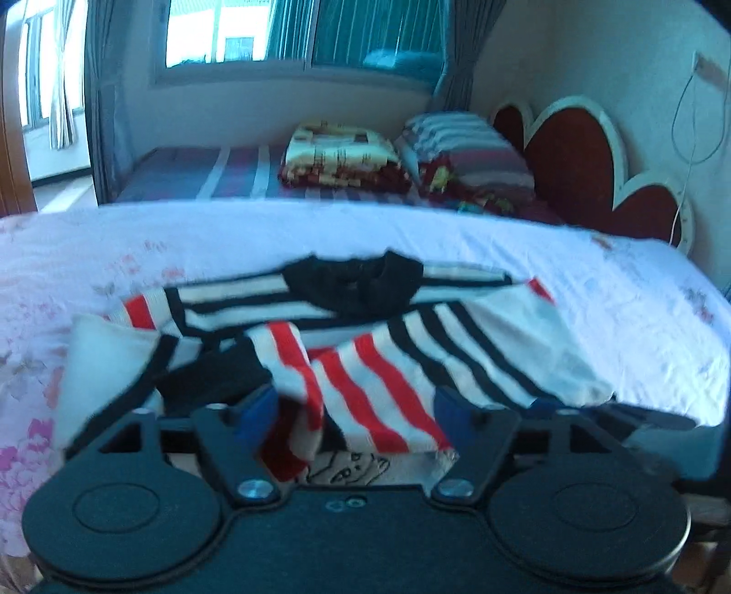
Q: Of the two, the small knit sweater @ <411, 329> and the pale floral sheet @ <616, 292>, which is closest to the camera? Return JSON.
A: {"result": "small knit sweater"}
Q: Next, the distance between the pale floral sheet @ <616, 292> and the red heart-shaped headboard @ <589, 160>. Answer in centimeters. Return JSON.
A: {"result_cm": 113.2}
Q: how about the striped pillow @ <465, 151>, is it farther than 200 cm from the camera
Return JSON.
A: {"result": false}
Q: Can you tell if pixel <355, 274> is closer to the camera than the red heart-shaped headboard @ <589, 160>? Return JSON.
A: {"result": true}
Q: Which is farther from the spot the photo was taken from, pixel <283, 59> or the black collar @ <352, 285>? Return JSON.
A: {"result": "pixel <283, 59>"}
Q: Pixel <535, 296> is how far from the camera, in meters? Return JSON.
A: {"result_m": 0.354}
